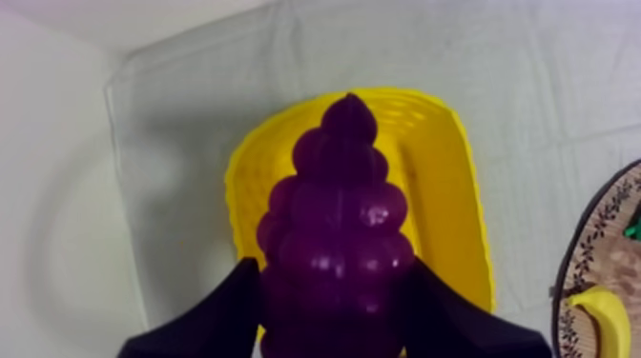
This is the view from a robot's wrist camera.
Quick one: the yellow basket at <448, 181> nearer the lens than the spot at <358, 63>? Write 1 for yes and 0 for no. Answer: 1
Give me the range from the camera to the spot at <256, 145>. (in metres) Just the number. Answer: 0.296
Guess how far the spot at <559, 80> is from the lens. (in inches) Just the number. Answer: 13.5
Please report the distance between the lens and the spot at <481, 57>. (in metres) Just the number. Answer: 0.363
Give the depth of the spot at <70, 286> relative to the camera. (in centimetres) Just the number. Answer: 33.0
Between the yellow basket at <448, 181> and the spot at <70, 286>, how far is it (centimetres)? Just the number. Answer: 40.7
